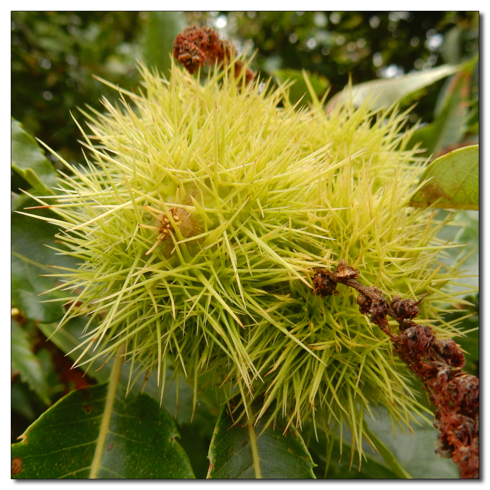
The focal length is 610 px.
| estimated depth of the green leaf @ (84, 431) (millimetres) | 161 |
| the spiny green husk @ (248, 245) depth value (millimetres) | 127 |
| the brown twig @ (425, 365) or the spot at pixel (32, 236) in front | brown twig @ (425, 365) |
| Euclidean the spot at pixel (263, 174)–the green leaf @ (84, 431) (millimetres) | 85 |
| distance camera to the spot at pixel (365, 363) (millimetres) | 135 |
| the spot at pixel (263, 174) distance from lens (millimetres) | 131 |
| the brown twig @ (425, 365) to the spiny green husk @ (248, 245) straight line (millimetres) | 42 |
